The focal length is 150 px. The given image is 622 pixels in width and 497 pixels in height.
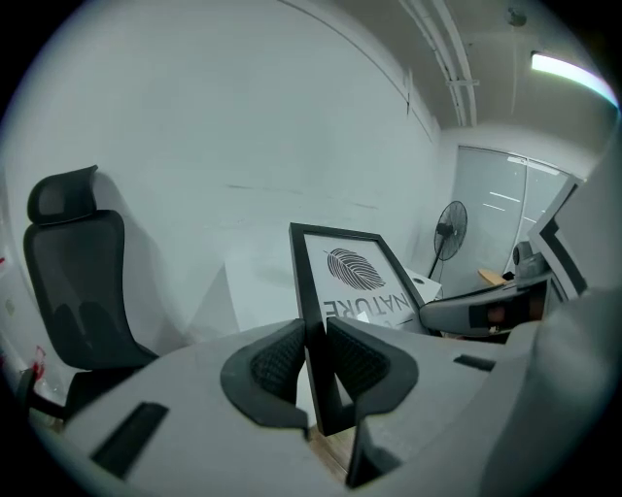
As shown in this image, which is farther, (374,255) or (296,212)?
(296,212)

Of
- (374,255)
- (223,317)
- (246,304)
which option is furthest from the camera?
(223,317)

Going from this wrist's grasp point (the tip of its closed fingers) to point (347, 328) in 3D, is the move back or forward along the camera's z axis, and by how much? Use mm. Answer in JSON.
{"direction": "back", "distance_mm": 22}

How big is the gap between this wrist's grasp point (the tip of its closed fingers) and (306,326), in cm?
1.7

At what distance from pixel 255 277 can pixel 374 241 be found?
443mm

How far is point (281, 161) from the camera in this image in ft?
1.829

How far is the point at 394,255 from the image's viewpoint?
190mm

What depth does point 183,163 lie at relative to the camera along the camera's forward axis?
36.2cm

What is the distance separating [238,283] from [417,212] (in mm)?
1963

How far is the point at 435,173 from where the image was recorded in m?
1.631

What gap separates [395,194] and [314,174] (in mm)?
858

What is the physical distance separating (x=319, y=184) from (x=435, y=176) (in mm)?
2170

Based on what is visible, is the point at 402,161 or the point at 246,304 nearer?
the point at 246,304

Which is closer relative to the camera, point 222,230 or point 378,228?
point 222,230

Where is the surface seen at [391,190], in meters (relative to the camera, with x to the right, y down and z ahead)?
(0.664, -0.458, 1.078)

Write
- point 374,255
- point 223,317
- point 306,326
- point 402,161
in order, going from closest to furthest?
point 306,326 → point 374,255 → point 223,317 → point 402,161

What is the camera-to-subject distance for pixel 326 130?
1.983ft

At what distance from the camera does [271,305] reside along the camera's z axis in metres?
0.393

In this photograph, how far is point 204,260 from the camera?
0.520 metres

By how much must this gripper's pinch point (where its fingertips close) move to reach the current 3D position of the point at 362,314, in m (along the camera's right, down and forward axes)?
(0.044, 0.013, 0.022)

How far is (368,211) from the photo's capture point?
0.994 meters

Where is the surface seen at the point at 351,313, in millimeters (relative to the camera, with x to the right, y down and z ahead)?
(39, 64, 130)

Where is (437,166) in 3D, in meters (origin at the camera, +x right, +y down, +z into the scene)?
(1.903, -1.197, 1.622)

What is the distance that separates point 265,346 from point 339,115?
93.0cm

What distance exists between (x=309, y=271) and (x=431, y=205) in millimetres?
2523

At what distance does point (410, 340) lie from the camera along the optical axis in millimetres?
63

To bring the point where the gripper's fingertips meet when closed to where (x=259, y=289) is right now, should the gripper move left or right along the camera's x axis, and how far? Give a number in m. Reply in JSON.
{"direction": "left", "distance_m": 0.173}
